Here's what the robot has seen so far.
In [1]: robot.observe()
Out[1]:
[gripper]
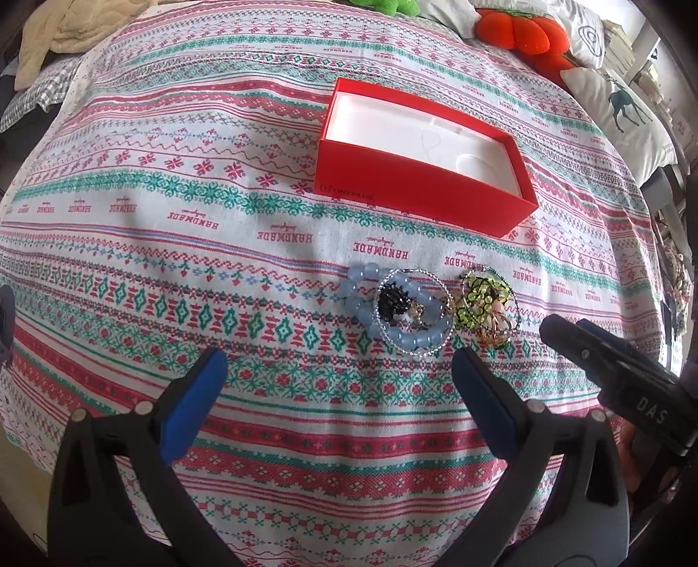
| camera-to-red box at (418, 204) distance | 20 centimeters |
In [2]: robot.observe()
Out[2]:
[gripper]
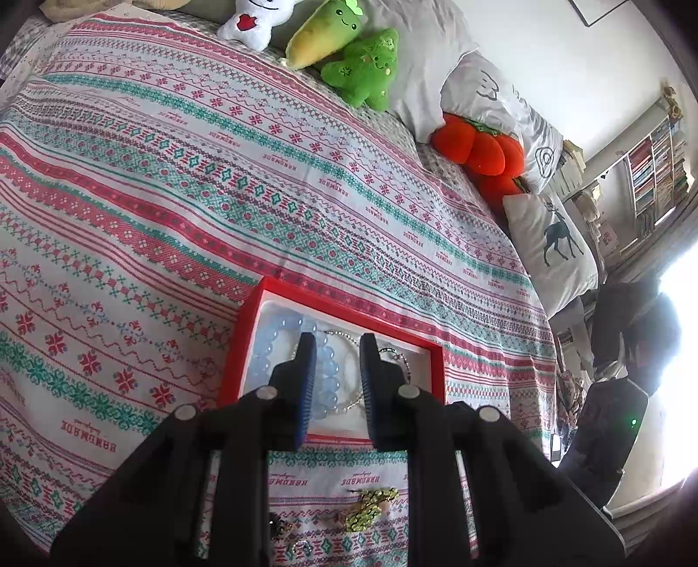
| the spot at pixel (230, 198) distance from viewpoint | 22 centimeters |
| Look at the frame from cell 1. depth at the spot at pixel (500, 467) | 14 centimeters |
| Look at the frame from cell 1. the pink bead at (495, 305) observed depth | 19 centimeters |
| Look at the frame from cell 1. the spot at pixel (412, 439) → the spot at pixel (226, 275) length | 16 centimeters |
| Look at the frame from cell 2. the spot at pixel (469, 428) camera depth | 6 centimeters |
